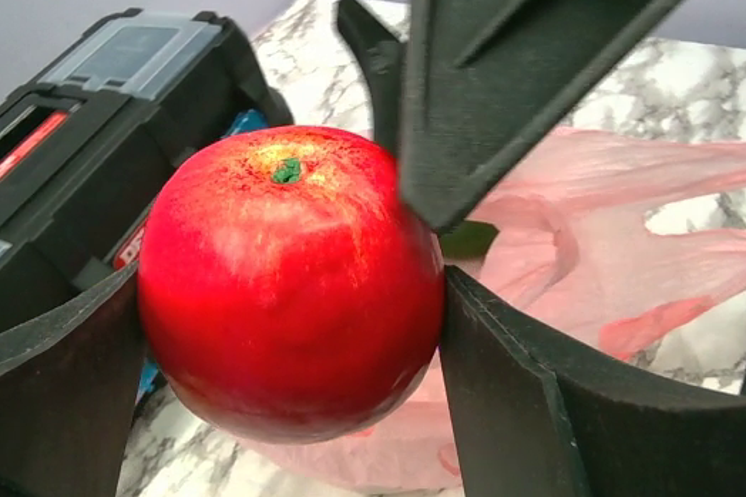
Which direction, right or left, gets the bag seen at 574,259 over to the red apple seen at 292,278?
Left.
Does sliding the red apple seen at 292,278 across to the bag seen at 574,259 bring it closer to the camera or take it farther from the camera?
Farther.
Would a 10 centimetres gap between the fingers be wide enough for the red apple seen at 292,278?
Yes.
